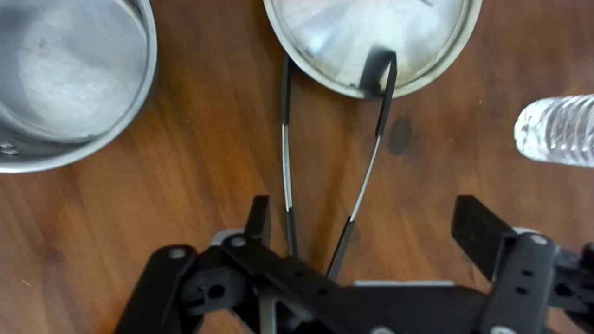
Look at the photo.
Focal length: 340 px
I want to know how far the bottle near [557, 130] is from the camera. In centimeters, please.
Approximately 31 centimeters.
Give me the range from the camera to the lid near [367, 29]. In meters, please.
Maybe 0.28 meters.
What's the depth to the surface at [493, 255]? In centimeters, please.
About 13 centimeters.
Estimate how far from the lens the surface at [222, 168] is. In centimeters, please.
About 30 centimeters from the camera.
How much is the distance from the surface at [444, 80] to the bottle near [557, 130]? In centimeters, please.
About 11 centimeters apart.
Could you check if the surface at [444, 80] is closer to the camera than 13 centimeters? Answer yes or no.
No
